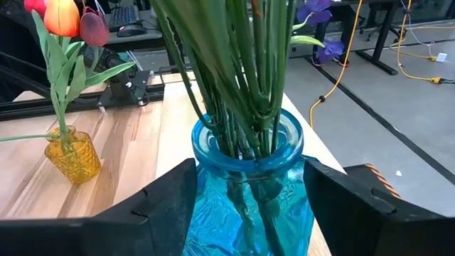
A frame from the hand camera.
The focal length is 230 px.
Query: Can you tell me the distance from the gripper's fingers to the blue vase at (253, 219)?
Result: 2.4 centimeters.
